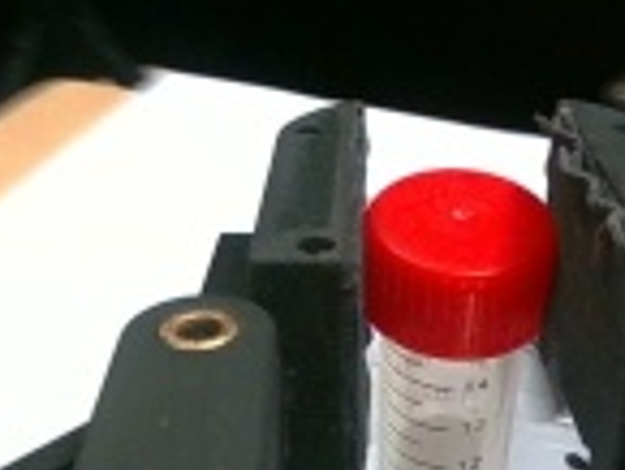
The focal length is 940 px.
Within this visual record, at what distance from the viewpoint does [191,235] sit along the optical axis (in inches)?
19.69

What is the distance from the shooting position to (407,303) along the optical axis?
0.092m

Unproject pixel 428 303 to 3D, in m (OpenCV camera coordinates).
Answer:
(0.011, 0.006, 0.091)

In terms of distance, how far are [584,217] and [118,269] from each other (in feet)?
1.339

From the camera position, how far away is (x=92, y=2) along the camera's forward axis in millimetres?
1516

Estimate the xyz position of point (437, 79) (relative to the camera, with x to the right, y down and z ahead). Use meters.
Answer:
(0.162, -0.201, 1.192)

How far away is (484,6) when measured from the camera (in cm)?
110.1

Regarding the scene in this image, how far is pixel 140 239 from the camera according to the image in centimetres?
49.7

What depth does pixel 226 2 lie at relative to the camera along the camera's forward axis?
4.386ft

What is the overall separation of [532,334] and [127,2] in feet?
4.802

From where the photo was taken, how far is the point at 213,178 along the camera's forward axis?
1.786ft

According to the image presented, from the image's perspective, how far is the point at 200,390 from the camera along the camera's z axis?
0.063 meters

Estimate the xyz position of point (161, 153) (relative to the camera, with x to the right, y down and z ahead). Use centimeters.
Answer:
(-9.0, -5.0, 56.7)

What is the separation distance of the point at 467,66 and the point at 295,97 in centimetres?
58.8

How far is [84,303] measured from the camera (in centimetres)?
45.6

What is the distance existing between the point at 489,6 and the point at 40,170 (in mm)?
696

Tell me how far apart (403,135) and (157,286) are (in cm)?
19.1
